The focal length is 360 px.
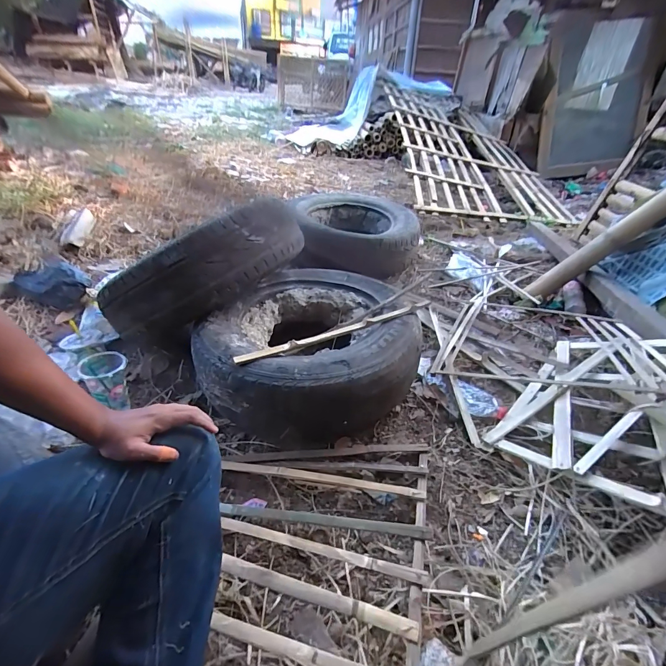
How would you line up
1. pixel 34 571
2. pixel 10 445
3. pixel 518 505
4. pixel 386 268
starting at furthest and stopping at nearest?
pixel 386 268 → pixel 518 505 → pixel 10 445 → pixel 34 571

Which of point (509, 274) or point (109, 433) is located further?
point (509, 274)

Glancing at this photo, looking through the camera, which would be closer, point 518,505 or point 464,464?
point 518,505

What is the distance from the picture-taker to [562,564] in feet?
2.07

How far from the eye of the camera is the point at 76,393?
44.8cm

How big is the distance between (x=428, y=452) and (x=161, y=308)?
0.73 m

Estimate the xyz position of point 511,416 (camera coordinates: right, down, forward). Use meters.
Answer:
(0.448, 0.208, 0.897)

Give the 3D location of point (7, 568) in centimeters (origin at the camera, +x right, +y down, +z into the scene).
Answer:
(-34.6, 25.1, 38.1)

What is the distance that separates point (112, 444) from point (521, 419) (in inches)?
32.94

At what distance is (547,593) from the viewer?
0.59m

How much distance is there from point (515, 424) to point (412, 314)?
35.9 centimetres

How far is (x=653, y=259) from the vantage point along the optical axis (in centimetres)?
124.4

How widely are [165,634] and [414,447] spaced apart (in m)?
0.55

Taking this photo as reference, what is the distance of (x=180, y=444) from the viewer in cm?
49.2

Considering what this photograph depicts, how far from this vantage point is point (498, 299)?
147.4 centimetres

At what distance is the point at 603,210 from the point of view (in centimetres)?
192.0

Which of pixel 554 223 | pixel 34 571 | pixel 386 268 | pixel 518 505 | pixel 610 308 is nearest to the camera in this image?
pixel 34 571

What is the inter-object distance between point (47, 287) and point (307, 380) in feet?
3.71

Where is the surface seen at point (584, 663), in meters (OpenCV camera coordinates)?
(0.350, 0.461, 0.499)

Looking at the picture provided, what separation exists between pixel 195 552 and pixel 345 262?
50.01 inches

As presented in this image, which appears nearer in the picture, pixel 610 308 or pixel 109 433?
pixel 109 433

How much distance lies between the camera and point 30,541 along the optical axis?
40.0 cm

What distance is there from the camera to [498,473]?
0.78m
